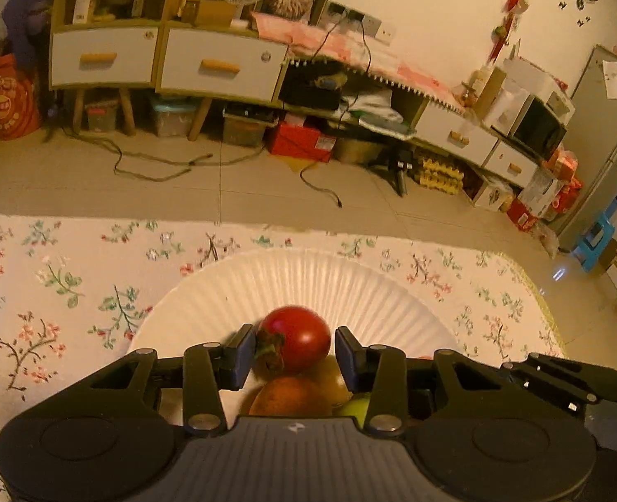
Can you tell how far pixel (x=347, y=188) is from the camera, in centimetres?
105.0 cm.

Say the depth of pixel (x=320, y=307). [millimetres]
196 mm.

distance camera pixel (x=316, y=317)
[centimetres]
16.1 cm.

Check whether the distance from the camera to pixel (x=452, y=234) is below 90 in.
Yes.

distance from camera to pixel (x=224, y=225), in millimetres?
243 mm.

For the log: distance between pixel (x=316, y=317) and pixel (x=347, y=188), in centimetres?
93.4 cm.

